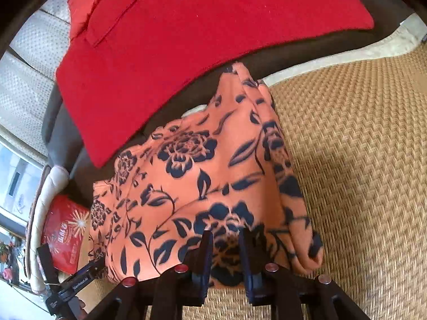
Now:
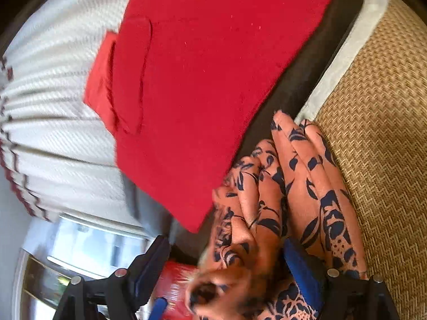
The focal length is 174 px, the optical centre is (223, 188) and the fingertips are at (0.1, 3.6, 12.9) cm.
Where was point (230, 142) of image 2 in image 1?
[181, 80]
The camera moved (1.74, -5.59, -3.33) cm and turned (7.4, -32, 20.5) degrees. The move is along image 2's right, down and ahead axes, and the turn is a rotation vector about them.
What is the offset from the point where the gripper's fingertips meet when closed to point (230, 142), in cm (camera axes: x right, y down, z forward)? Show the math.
Match in image 1: (181, 80)
Lens distortion: too large to triangulate
Depth ~ 35.6 cm
Right of the camera ~ 1.4 cm
Down from the camera ~ -9.7 cm
Offset = (right, down, depth) - fingertips = (1.4, -9.7, 35.6) - (0.1, 3.6, 12.9) = (1.3, -13.3, 22.7) cm
Between the fingers? no
